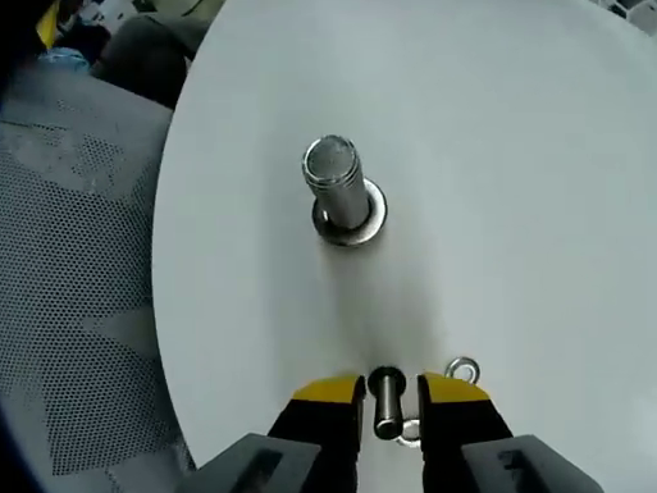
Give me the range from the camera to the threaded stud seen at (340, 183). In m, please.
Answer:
0.083
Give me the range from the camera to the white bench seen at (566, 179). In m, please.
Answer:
0.124
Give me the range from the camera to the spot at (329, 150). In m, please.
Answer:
0.083
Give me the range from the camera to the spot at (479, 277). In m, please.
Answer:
0.127
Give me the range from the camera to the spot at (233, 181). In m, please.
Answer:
0.169
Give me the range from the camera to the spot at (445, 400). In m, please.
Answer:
0.076
